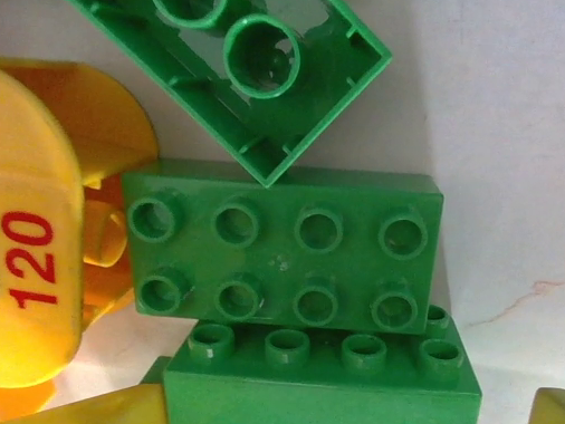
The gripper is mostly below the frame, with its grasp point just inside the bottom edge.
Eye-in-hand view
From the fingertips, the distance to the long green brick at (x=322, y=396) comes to 1.0 cm.
